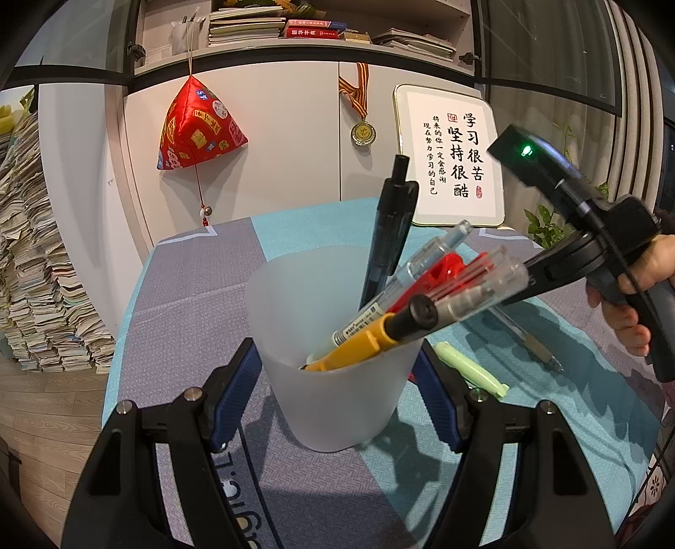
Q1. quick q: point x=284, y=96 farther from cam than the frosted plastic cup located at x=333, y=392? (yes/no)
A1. yes

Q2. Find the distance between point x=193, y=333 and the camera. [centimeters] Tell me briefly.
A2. About 19.5 cm from the camera.

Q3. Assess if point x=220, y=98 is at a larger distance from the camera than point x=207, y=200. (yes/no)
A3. no

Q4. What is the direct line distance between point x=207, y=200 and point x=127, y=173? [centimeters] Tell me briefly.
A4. Just about 22.5 cm.

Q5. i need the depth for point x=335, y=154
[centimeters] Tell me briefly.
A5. Estimated at 59.7 cm.

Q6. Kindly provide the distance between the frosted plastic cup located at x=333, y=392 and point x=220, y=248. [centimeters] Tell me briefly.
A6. Somewhere around 29.5 cm.

